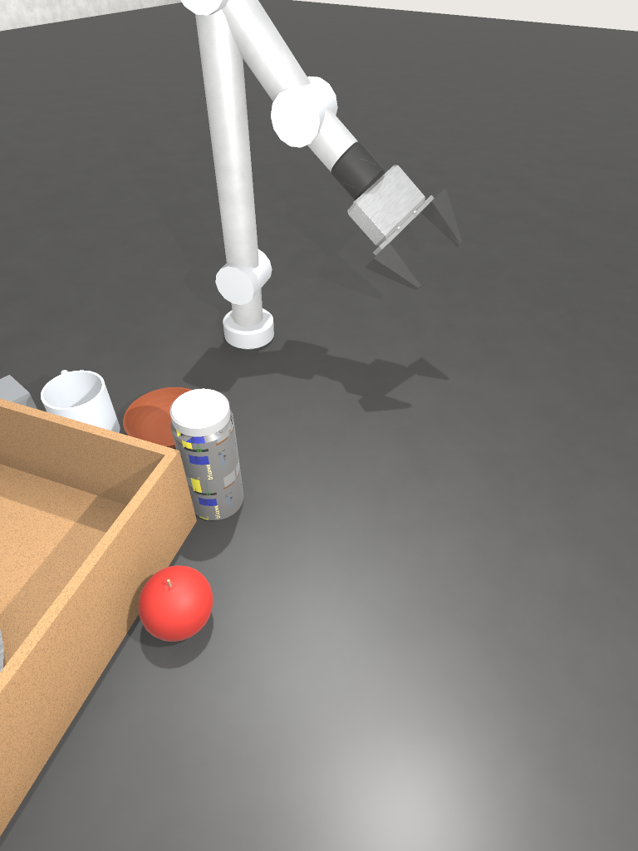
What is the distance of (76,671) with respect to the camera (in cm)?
43.6

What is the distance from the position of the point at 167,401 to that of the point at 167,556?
0.251 metres

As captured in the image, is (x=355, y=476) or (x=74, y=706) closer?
(x=74, y=706)

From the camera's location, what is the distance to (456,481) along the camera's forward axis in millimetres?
649

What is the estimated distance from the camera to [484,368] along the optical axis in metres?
0.813

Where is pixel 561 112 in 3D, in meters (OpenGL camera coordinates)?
(0.887, 1.145, -1.900)

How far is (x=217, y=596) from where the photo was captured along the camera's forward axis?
53.4 centimetres

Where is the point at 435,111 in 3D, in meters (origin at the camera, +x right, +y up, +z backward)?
(0.421, 1.131, -1.871)

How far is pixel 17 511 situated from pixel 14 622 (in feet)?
0.462

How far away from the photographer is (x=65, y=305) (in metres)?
0.915

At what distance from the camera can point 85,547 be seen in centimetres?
56.8

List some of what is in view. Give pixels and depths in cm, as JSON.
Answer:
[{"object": "jar", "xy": [208, 452], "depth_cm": 51.4}]

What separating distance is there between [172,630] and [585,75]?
2934mm

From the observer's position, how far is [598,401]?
762 mm

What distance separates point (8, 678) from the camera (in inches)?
14.17

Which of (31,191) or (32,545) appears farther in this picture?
(31,191)

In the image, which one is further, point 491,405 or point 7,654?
point 491,405

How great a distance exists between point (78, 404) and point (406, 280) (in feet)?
1.511
